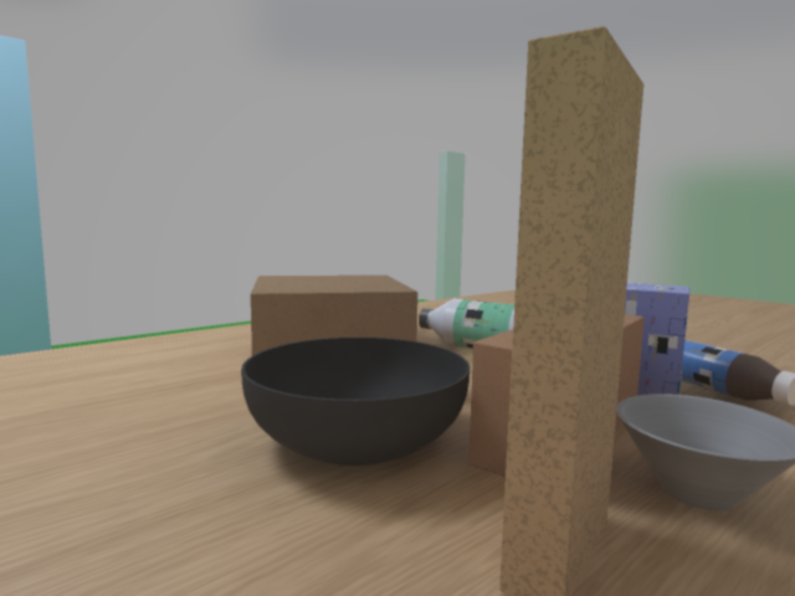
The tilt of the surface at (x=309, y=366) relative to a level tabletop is 73 deg.
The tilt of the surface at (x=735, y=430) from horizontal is 57 deg.
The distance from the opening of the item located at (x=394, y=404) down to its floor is 6.1 centimetres.
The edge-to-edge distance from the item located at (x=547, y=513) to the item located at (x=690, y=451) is 2.8 centimetres.
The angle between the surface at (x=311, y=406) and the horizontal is 89 deg.
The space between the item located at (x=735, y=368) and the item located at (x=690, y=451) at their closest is 16.4 centimetres.
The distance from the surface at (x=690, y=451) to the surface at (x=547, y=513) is 11.9 centimetres.
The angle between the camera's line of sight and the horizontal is 9 deg.
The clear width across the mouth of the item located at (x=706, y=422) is 10.1 centimetres.
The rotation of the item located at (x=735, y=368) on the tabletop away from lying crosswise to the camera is 64 deg.
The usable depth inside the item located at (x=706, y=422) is 4.4 centimetres.
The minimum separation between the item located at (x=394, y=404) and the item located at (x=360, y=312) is 13.3 centimetres.
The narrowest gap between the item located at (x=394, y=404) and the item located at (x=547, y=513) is 7.4 centimetres.
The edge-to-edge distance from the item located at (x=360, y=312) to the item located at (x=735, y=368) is 28.2 centimetres.
